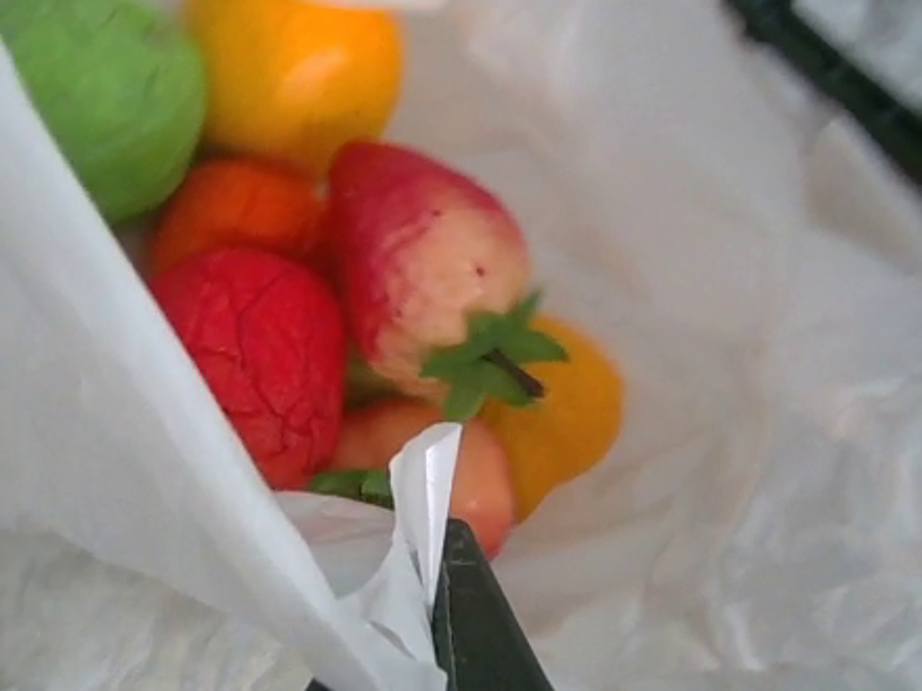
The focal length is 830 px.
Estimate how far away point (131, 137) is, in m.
0.212
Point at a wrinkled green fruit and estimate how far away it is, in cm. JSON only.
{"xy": [112, 72], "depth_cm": 20.9}
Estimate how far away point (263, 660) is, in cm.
25.3
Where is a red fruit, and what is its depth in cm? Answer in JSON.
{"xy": [257, 320], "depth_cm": 19.2}
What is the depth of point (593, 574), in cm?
29.7
